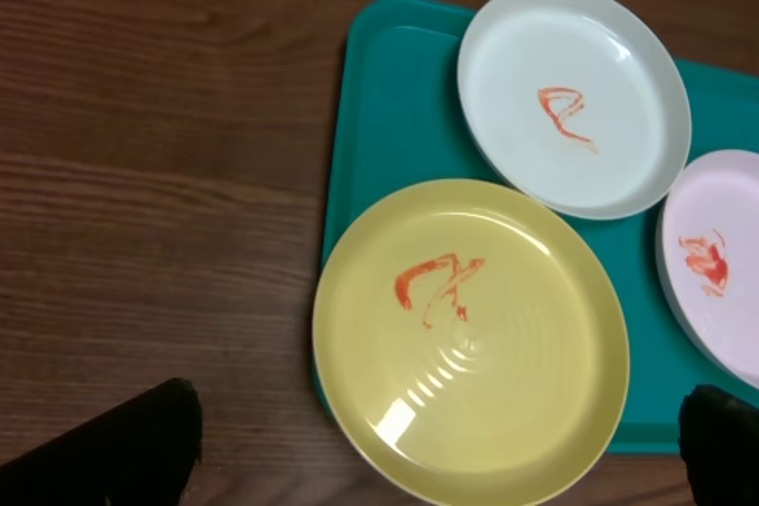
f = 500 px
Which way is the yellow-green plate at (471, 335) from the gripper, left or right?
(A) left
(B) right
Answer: B
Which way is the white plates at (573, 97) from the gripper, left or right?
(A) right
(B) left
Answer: A
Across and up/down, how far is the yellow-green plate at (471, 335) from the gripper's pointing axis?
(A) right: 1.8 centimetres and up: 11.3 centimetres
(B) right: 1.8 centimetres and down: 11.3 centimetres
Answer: B
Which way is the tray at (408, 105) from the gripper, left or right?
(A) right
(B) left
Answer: B
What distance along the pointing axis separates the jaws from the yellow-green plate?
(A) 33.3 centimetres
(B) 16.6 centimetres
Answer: B
